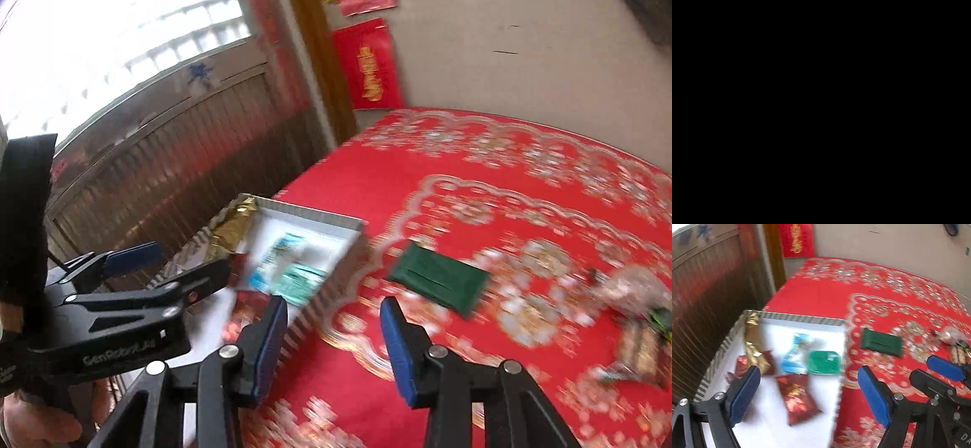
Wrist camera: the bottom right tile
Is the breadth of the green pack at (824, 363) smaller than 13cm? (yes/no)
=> Yes
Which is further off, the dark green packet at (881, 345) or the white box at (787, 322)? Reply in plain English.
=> That would be the white box.
